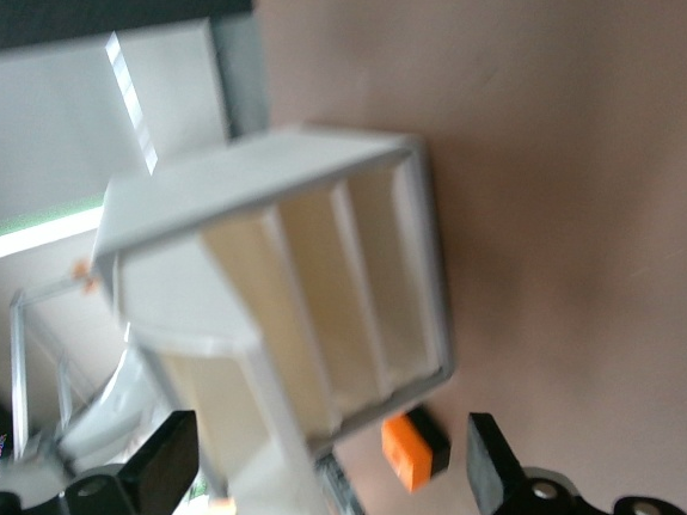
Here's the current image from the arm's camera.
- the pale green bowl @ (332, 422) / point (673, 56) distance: no pale green bowl visible
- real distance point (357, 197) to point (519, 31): 19.2 centimeters
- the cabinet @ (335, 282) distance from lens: 44.8 centimeters
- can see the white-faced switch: no
